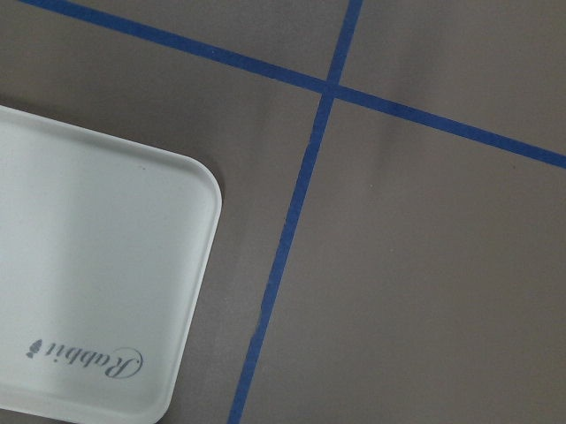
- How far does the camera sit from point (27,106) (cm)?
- 30.0 cm
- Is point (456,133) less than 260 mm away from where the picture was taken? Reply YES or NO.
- NO
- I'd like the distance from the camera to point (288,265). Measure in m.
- 0.330 m
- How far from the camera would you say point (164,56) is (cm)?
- 30.3 cm
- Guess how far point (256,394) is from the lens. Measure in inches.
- 13.4 in
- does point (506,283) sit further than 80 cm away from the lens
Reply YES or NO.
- NO
